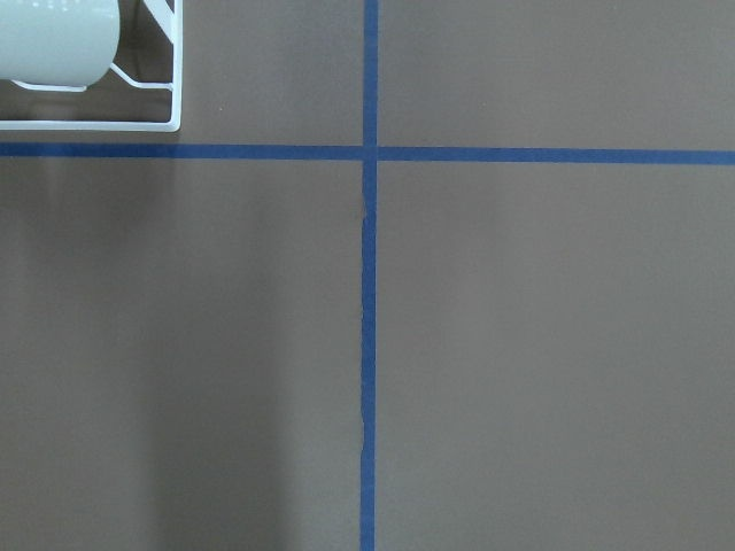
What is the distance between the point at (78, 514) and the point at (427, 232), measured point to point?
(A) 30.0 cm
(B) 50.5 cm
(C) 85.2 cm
A
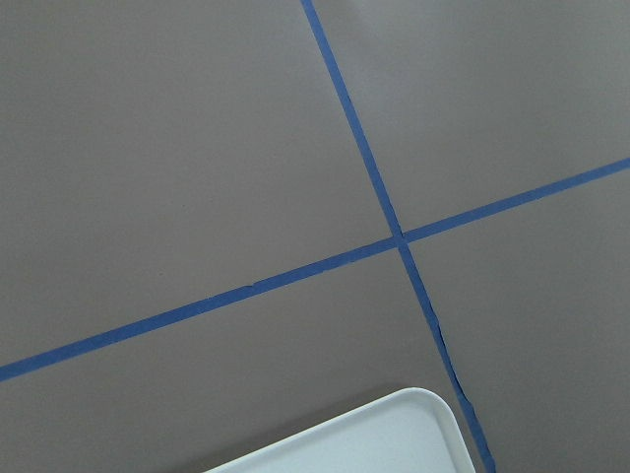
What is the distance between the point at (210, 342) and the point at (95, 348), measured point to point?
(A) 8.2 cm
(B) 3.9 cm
A
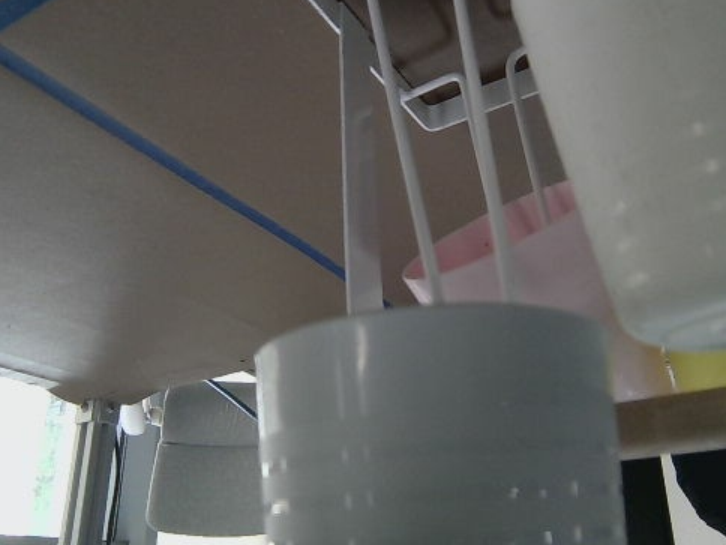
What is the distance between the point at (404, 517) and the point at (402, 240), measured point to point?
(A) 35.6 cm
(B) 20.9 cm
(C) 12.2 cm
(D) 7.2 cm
A
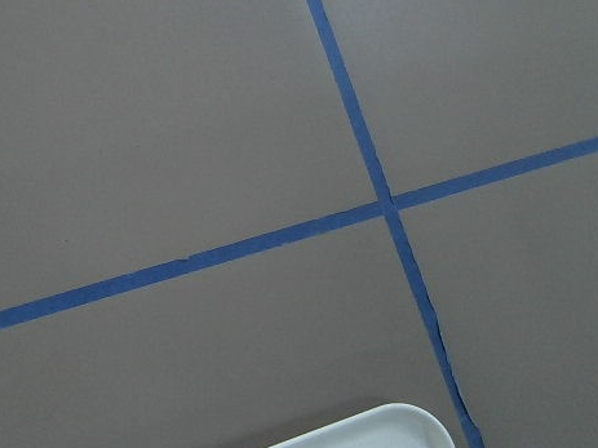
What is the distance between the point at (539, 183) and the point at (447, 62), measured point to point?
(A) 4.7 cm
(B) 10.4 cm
B
